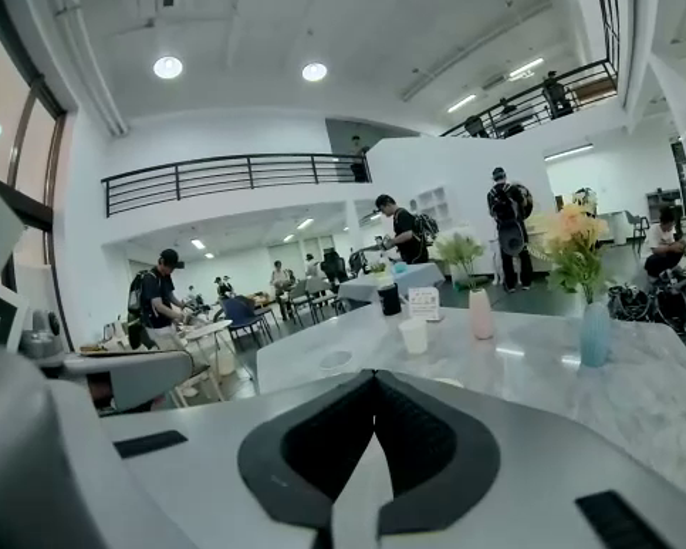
(1) Camera distance of the point at (561, 168)?
Solution: 2.78 m or so.
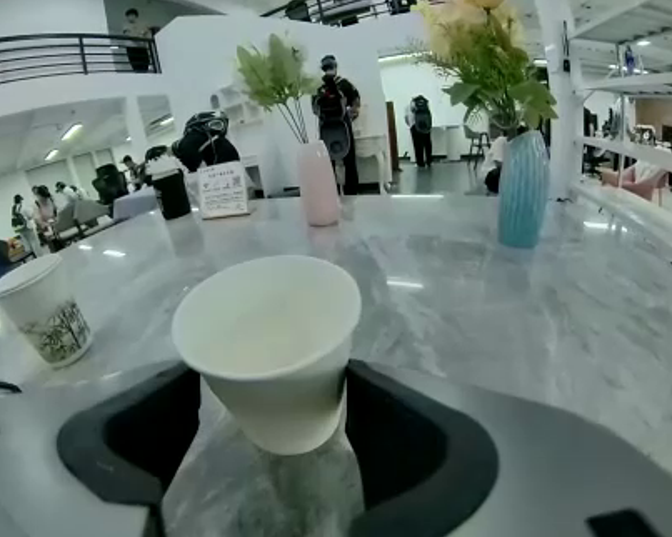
(2) Camera distance of the point at (59, 90)?
Solution: 1.63 m or so.
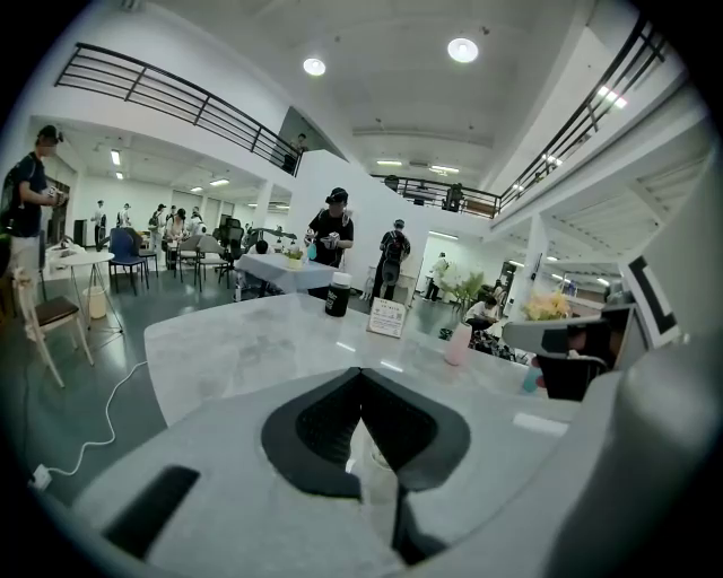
(3) Camera distance of the point at (244, 356)?
Solution: 0.30 m or so.
